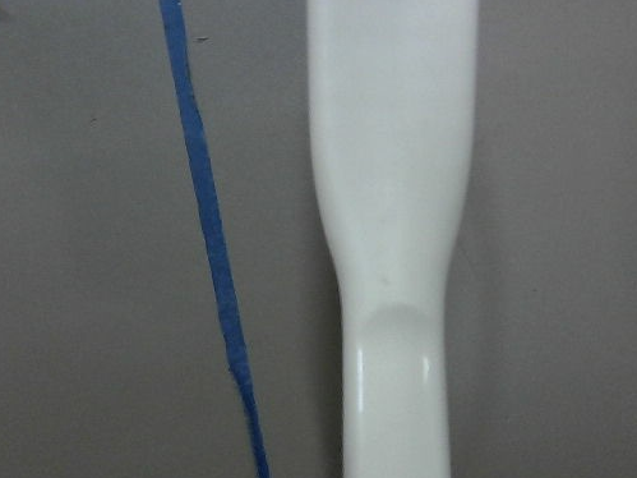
1. With the spot at (378, 349) as zero, what's the depth of the spot at (478, 444)? A rough figure will do.
0.15m
2. Estimate depth: the spot at (511, 74). A rough figure will do.
0.28m
3. How far away from the viewer does the spot at (414, 30) sit? A rough figure will do.
0.14m
4. Tell me the distance between the camera and the spot at (465, 414). A rough figure will do.
0.29m
